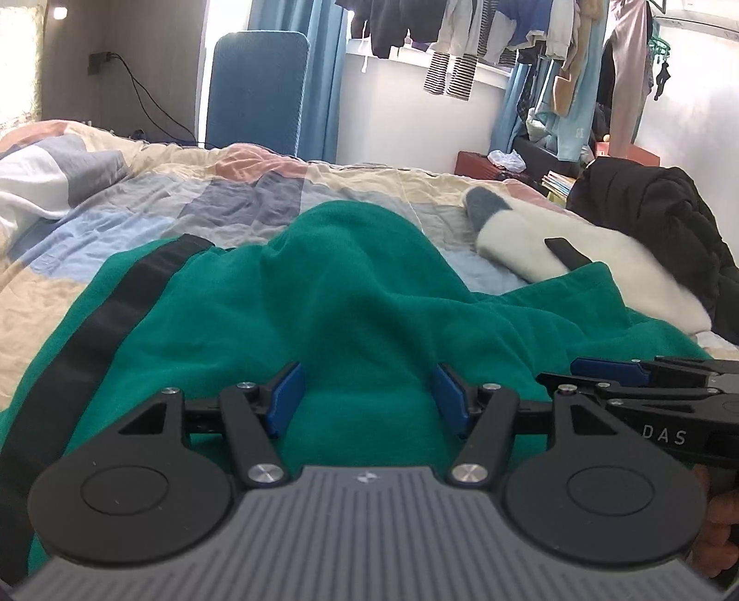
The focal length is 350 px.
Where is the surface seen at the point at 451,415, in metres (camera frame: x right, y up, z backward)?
(0.028, -0.043, -0.114)

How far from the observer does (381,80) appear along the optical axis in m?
2.131

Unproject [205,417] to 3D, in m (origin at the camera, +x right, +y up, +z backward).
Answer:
(-0.049, -0.037, -0.092)

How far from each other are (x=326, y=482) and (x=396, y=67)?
258.3cm

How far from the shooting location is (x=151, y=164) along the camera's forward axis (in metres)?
0.599

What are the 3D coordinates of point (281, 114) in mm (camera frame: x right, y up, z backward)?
(-360, 726, -1279)

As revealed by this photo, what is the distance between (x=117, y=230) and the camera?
402 millimetres

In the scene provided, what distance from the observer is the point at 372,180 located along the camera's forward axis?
0.662m

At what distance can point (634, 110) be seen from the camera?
1.235 metres

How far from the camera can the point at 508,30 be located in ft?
4.376

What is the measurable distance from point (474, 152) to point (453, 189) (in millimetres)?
2005

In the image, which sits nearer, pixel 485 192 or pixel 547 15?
pixel 485 192

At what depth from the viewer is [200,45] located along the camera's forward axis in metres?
1.069

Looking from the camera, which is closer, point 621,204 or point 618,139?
point 621,204

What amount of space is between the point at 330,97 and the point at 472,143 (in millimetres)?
1137

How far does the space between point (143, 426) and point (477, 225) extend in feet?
1.762

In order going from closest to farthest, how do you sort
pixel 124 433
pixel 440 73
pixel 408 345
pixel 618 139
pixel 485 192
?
pixel 124 433 → pixel 408 345 → pixel 485 192 → pixel 618 139 → pixel 440 73

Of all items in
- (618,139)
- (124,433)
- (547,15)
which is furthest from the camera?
(618,139)

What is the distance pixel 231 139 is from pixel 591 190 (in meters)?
1.334

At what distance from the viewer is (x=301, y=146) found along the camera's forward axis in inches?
85.65

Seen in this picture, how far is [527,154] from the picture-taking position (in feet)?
6.774

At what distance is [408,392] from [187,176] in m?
0.630
